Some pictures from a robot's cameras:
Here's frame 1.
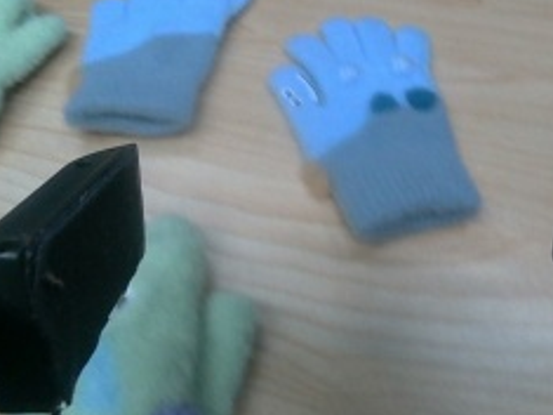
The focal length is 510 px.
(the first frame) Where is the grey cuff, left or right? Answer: Left
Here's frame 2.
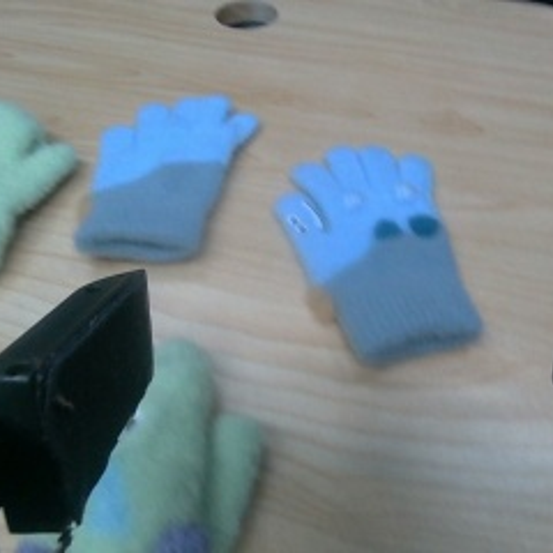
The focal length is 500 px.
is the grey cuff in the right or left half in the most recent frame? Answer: Left
